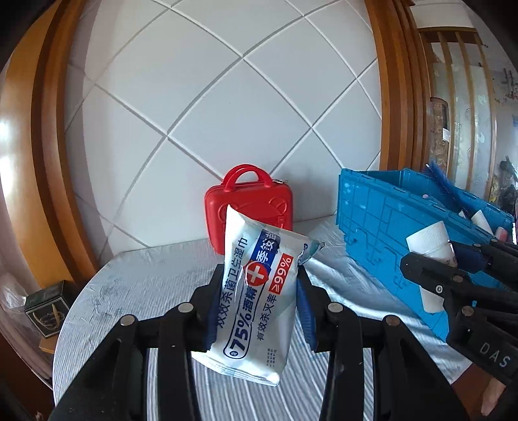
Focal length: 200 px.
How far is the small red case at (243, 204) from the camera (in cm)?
66.4
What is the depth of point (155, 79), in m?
0.517
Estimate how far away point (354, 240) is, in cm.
56.5
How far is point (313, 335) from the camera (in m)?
0.070
